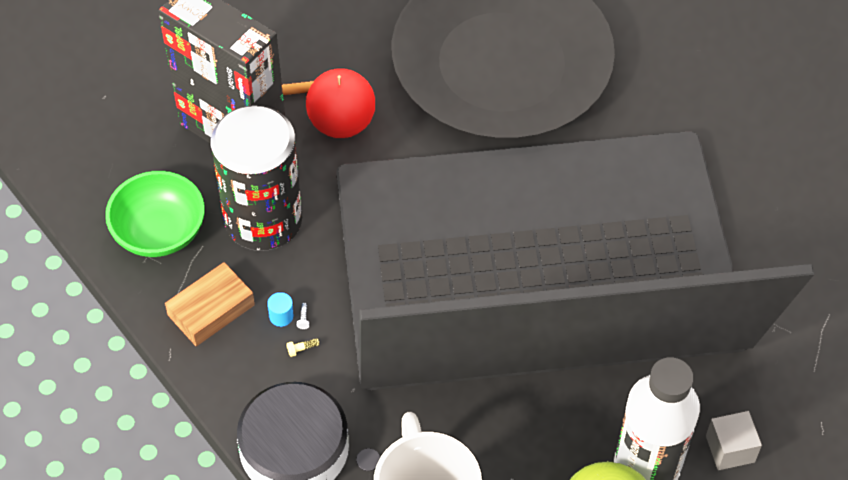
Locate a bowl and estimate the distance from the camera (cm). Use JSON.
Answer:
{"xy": [155, 213], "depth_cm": 143.6}

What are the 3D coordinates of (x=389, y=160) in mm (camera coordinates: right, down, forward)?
(-30, -68, 1458)

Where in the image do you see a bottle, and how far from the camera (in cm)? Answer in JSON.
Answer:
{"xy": [659, 421], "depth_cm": 121.2}

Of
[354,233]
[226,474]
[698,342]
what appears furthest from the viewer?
[226,474]

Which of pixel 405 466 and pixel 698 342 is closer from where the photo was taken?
pixel 405 466

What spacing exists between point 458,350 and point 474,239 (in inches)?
6.73

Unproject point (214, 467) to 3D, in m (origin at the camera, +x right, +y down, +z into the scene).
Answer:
(-0.283, 0.307, 2.284)

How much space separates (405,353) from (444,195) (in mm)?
222

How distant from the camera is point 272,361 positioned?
53.74 inches

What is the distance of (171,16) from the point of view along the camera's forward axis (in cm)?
135.6

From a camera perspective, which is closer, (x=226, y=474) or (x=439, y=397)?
(x=439, y=397)

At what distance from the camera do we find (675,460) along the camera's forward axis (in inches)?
49.57

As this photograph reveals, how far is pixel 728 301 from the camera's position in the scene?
4.010 feet

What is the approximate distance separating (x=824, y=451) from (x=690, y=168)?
0.902 feet

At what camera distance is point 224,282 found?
54.40 inches

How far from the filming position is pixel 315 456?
1282 mm

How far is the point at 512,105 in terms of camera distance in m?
1.500

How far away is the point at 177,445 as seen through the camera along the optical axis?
7.551 ft

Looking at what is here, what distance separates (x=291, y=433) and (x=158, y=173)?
27.5cm
